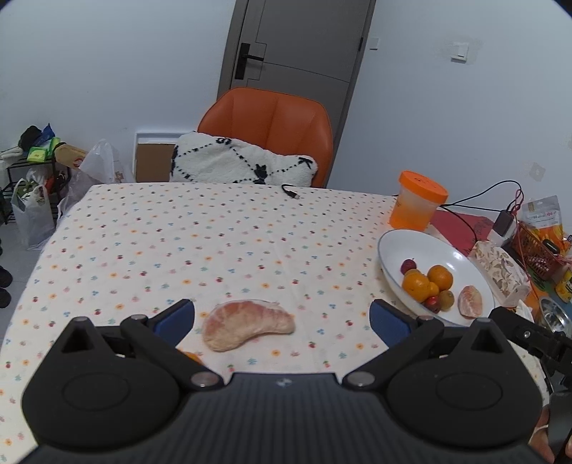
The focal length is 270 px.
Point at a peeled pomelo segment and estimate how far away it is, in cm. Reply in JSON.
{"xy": [248, 325], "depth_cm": 23.0}
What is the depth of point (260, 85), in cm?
139.6
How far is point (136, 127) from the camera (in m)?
1.321
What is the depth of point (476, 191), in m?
0.823
